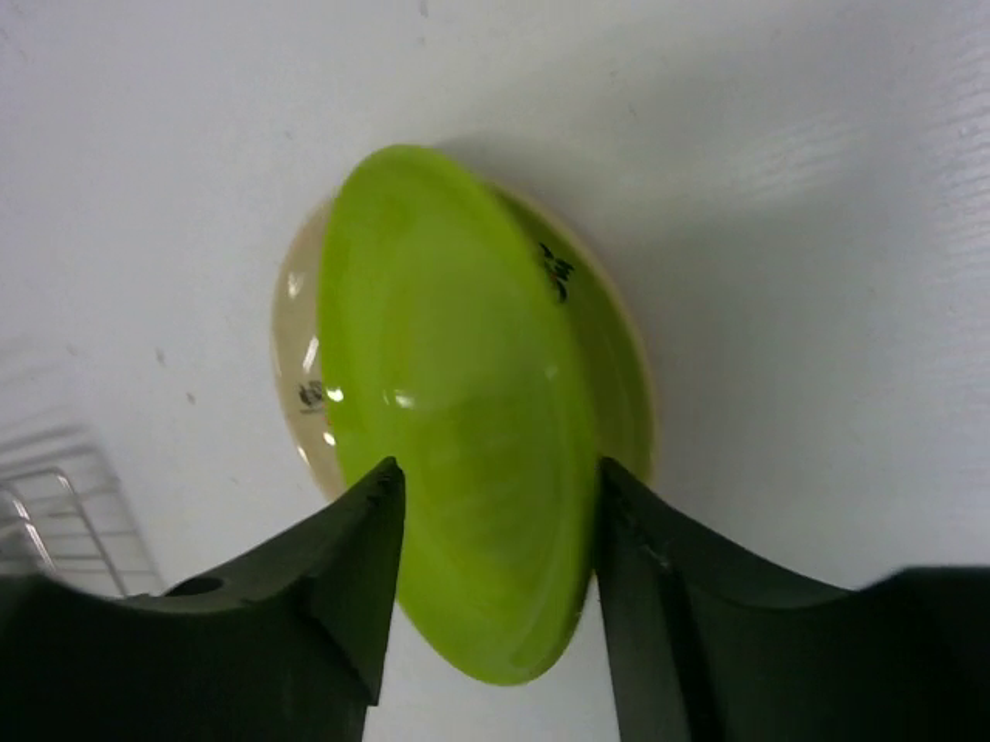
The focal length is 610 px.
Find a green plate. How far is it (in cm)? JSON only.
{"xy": [455, 377], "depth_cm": 18.0}
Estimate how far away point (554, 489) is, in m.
0.158
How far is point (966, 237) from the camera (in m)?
0.130
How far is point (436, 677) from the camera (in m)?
0.271
